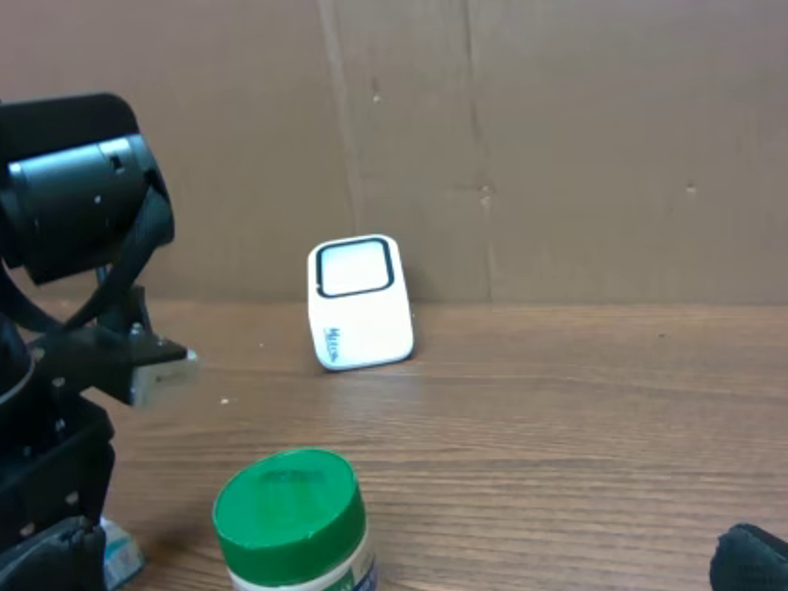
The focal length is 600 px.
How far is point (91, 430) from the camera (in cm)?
26.4
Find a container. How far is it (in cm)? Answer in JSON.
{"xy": [290, 512], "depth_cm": 26.1}
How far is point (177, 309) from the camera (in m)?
0.77
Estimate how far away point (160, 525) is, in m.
0.39
